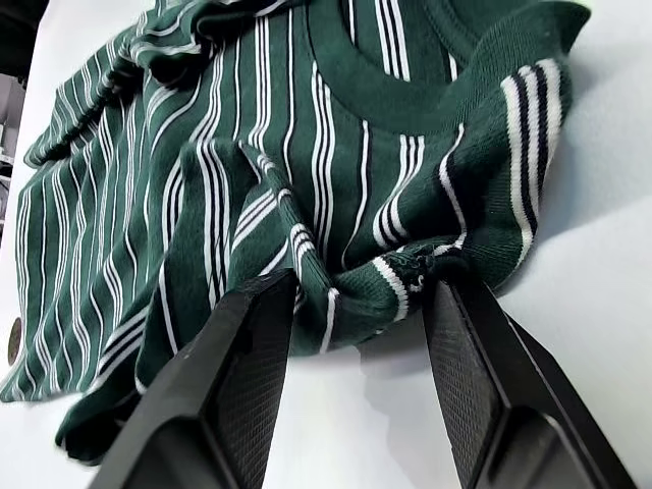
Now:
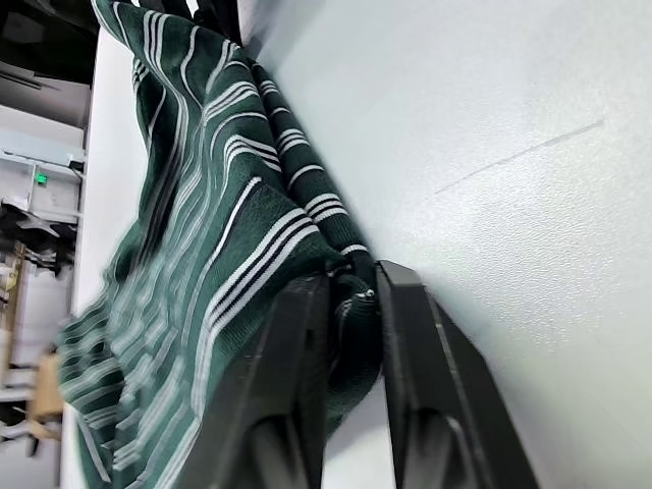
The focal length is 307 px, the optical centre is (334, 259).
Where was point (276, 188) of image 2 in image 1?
moved
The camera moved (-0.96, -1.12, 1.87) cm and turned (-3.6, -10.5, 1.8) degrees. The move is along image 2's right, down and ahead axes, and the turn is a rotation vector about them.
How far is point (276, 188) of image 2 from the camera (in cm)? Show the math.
In image 1: it moved, so can't triangulate
Estimated depth ≈ 11.8 cm
